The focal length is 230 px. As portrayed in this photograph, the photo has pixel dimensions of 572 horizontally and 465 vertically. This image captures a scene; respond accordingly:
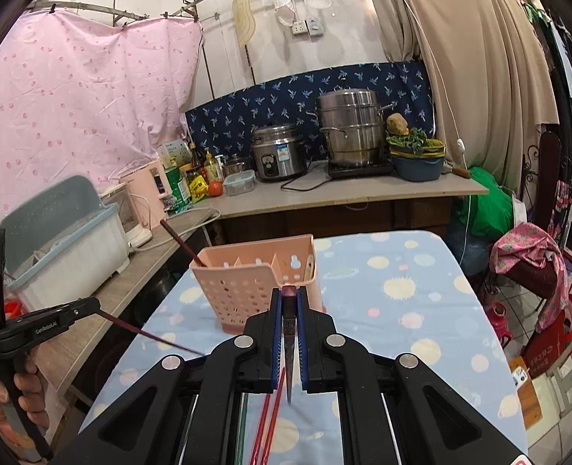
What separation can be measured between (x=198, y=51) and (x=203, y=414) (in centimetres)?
170.8

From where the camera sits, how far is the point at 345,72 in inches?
39.75

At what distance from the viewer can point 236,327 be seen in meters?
0.377

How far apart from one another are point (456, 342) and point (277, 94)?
4.300ft

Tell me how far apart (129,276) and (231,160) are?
929 millimetres

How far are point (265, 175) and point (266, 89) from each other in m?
0.524

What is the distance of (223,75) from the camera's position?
1207mm

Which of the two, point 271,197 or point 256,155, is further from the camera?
point 256,155

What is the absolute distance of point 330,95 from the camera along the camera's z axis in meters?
0.816

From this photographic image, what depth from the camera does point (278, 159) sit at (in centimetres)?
103.0

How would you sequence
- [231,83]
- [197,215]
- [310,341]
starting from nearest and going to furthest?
[310,341]
[197,215]
[231,83]

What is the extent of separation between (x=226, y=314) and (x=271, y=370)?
13.07 inches

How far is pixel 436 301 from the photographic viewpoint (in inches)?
13.06

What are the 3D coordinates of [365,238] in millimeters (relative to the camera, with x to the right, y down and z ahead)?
(200, 14, 572)

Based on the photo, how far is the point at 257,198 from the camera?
0.934 meters

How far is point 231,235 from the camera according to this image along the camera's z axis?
1041mm

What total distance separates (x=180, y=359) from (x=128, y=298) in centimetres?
52.0

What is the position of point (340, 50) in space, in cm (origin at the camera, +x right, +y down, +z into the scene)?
(31.1, -106.7, 103.7)

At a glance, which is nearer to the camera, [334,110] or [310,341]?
[310,341]

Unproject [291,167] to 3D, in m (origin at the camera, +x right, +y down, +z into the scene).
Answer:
(0.026, -0.299, 1.063)

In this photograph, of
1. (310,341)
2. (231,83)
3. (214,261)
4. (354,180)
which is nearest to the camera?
(310,341)

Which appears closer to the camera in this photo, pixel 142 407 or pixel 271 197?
pixel 142 407

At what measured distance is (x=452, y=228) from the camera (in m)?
0.884
